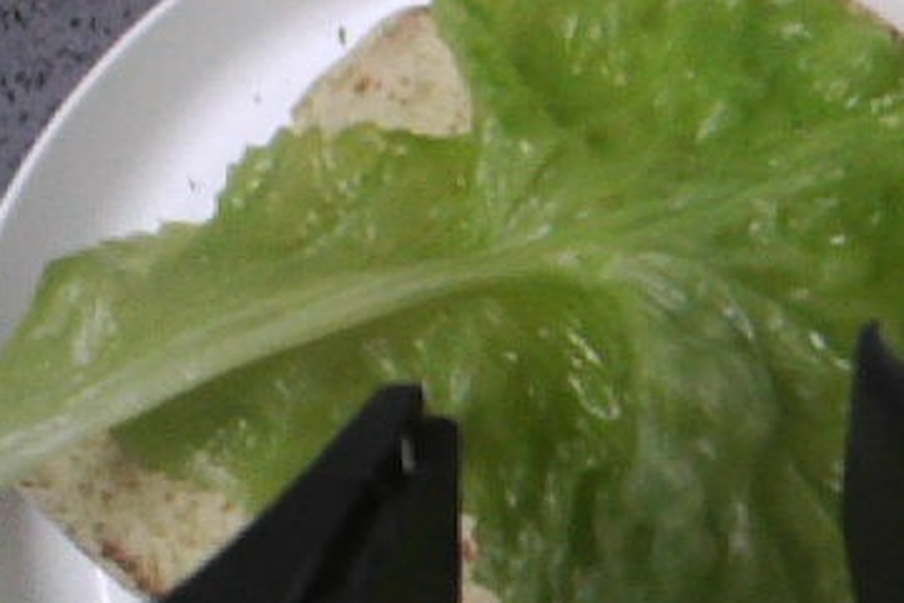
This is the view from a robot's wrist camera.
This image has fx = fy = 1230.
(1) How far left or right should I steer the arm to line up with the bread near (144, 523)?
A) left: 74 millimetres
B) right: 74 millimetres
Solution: A
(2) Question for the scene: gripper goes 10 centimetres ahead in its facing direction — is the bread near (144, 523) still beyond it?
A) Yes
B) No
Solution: B
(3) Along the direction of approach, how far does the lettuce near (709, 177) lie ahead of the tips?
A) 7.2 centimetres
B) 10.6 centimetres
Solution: A
